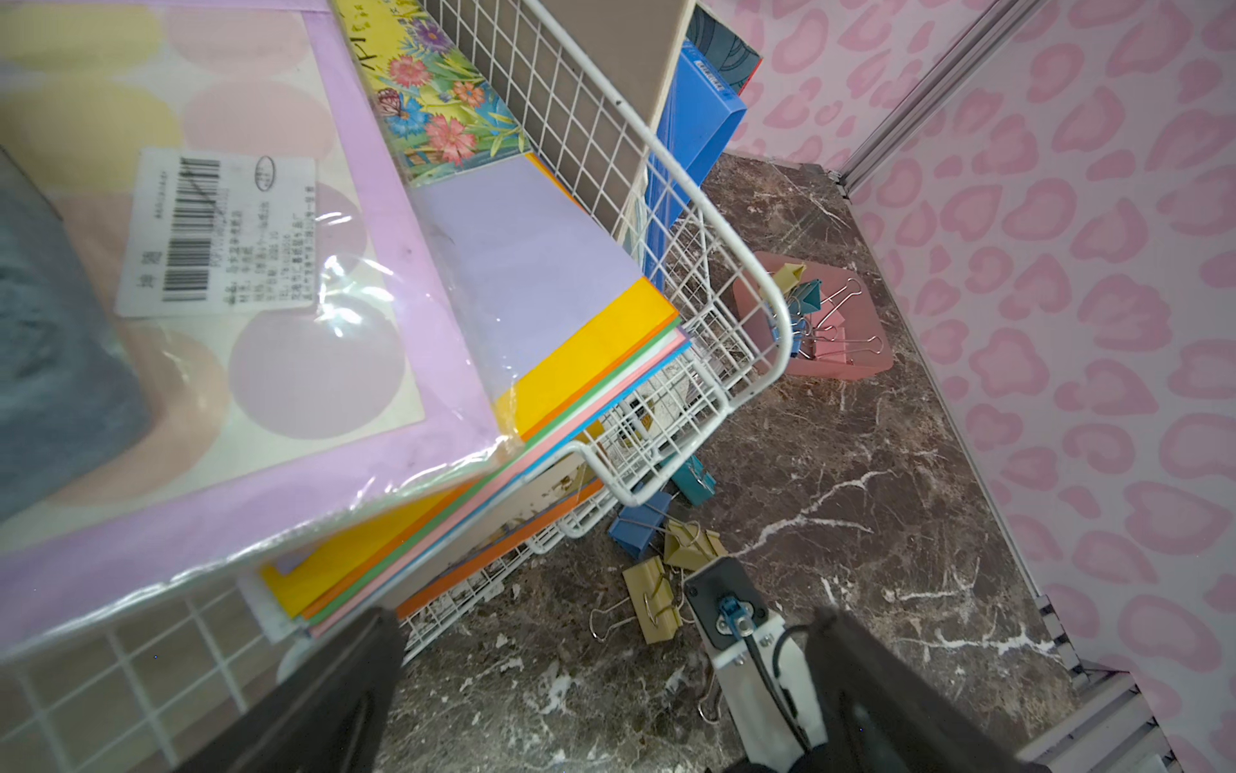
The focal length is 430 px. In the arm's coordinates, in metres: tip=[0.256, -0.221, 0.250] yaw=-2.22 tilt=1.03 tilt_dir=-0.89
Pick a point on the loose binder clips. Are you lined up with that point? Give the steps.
Loose binder clips: pixel (652, 603)
Going straight down, the gripper lands at: (476, 641)
Gap right in the picture: about 0.123 m
Gap up in the picture: about 0.023 m
Picture right, in the arm's axes = (cos(yaw), sin(yaw)) = (cos(-2.22), sin(-2.22)) = (-0.605, -0.797)
Picture up, in the arm's axes = (-sin(yaw), cos(yaw)) = (0.797, -0.605)
Move = gap right * picture right + gap up * picture up = 0.123 * (-0.605, -0.797) + 0.023 * (0.797, -0.605) = (-0.056, -0.112) m
Target = tip + move = (0.256, -0.221) + (-0.056, -0.112) = (0.200, -0.333) m
Length of the move = sqrt((-0.056)^2 + (-0.112)^2) = 0.125 m
Lined up (within 0.02 m)? 0.125 >= 0.02, so no
